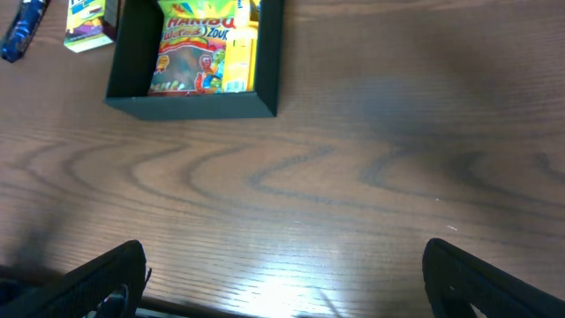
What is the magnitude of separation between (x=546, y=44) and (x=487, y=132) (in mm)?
119

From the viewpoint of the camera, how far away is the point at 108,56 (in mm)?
465

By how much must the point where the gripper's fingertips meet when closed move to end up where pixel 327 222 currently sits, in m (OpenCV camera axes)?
(0.056, 0.040, 0.236)

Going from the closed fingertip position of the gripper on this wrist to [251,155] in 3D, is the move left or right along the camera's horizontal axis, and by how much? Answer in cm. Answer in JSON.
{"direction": "left", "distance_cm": 3.7}

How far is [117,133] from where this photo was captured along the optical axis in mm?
428

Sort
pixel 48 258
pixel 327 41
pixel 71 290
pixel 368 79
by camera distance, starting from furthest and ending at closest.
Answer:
1. pixel 48 258
2. pixel 327 41
3. pixel 368 79
4. pixel 71 290

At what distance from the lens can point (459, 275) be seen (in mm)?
73

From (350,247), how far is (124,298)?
0.271m

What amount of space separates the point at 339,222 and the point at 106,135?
0.364 meters

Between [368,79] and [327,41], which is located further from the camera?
[327,41]

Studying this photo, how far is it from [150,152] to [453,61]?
409mm

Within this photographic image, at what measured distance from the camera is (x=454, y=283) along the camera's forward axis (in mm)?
76

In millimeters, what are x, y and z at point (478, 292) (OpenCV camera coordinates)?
(46, 31, 66)

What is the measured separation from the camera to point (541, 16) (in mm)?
321

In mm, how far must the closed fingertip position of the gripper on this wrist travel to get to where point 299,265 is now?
251

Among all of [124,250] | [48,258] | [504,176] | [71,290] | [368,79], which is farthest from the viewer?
[48,258]

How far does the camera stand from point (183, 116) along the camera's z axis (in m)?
0.390

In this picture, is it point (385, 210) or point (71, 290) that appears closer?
point (71, 290)

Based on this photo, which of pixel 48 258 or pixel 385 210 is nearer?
pixel 385 210

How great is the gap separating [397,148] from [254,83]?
0.178m

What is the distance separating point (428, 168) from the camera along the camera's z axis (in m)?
0.317

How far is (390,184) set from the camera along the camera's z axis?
323 millimetres

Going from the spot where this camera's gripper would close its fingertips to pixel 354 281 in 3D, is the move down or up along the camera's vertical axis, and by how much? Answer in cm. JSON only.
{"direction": "down", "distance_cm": 10.0}

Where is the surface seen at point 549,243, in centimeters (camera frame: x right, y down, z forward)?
(26.3, 8.4, 27.7)

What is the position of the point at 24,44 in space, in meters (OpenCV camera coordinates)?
(-0.459, -0.203, 0.511)

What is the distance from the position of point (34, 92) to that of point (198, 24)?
1.076 ft

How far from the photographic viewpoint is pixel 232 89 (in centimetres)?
32.9
